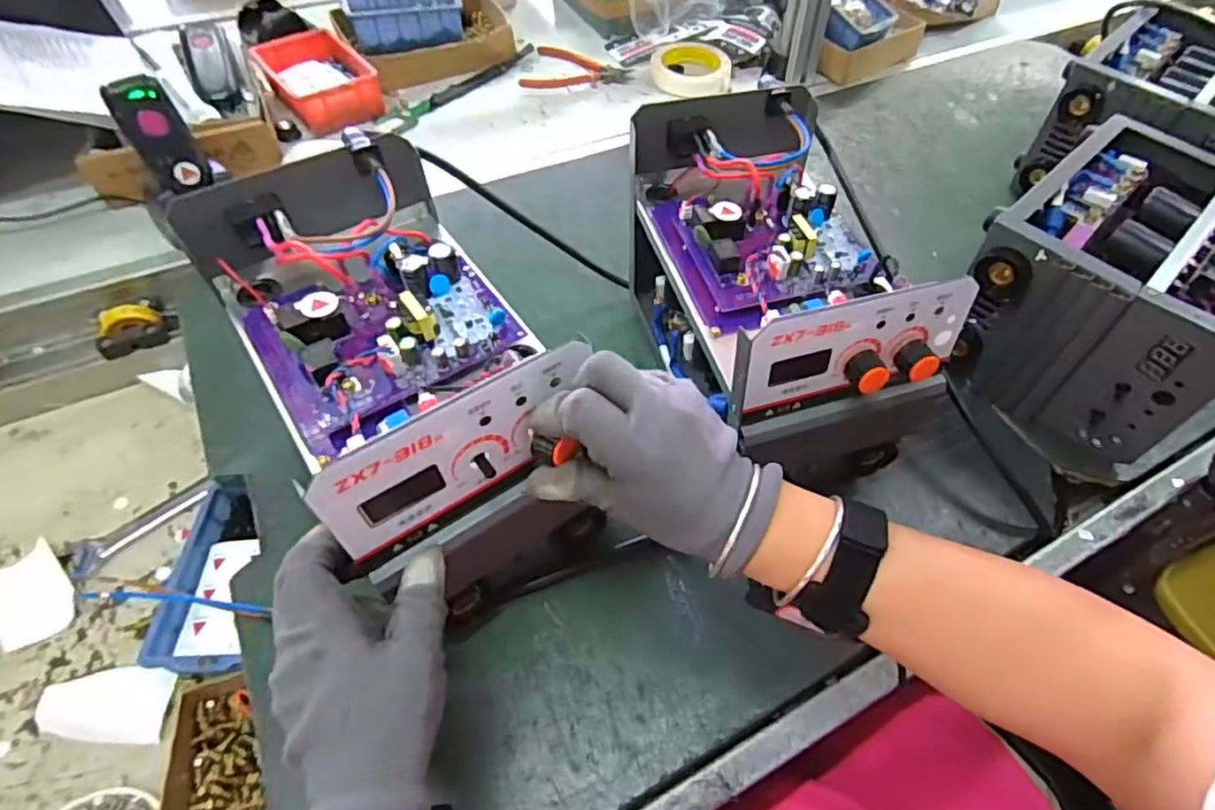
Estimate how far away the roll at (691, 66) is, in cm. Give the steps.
Opposite edges: (650, 69), (732, 69)
Physical size ≈ 10.9 cm
Size in the image = 732 - 650 = 82 px
Focal length ≈ 640 px
Distance = focal length * physical size / size in the image = 640 * 10.9 / 82 = 85.1 cm
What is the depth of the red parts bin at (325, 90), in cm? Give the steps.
Opposite edges: (272, 94), (369, 62)
Physical size ≈ 12.6 cm
Size in the image = sqrt((369 - 272)^2 + (94 - 62)^2) = 102 px
Distance = focal length * physical size / size in the image = 640 * 12.6 / 102 = 79.1 cm
